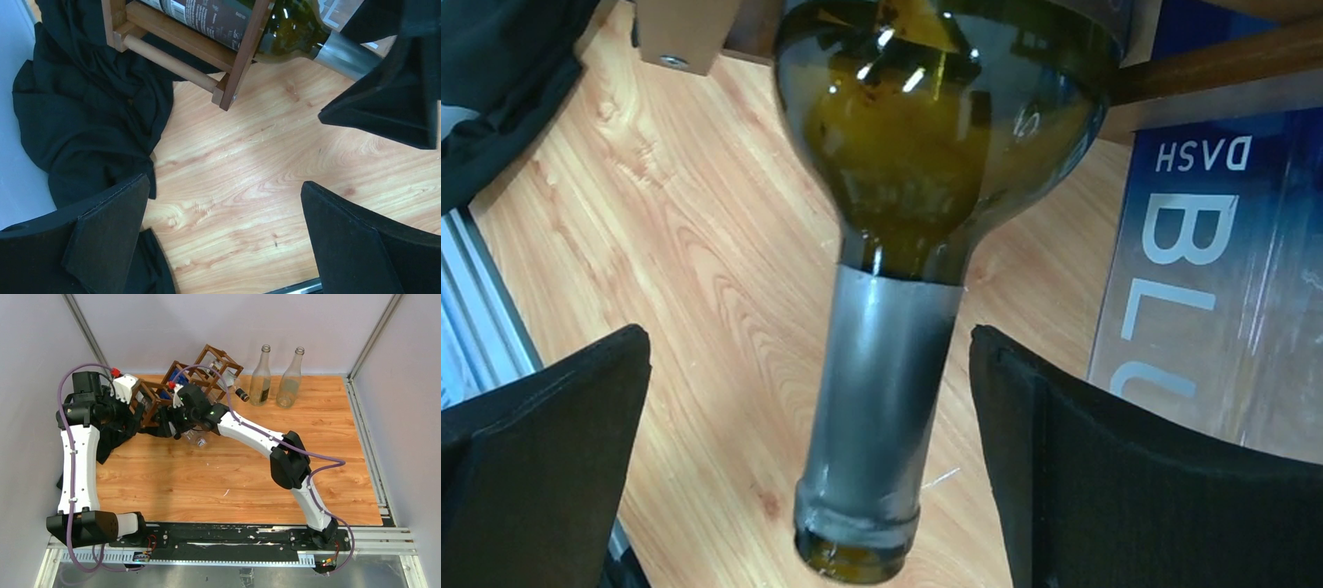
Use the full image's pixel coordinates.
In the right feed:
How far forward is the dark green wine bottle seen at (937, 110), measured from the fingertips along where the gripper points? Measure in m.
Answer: about 0.011 m
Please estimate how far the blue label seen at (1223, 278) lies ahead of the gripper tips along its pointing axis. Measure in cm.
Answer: about 1.1 cm
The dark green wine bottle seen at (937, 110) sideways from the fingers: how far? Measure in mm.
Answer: 25 mm right
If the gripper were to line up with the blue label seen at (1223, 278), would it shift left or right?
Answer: right
